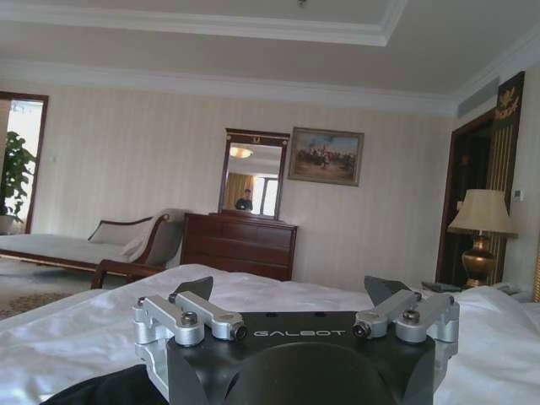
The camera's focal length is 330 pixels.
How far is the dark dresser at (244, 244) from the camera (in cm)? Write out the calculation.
Real span ~ 111.5 cm
Edges: (184, 234), (294, 253)
Span in the image = sqrt((294 - 184)**2 + (253 - 234)**2) = 112 px
Depth = focal length * real span / span in the image = 330 * 111.5 / 112 = 328.5 cm
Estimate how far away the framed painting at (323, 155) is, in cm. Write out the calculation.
Real span ~ 76.9 cm
Edges: (291, 152), (361, 159)
Span in the image = sqrt((361 - 291)**2 + (159 - 152)**2) = 70 px
Depth = focal length * real span / span in the image = 330 * 76.9 / 70 = 362.5 cm
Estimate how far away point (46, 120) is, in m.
3.991
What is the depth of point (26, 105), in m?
4.179
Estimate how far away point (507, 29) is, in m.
2.361
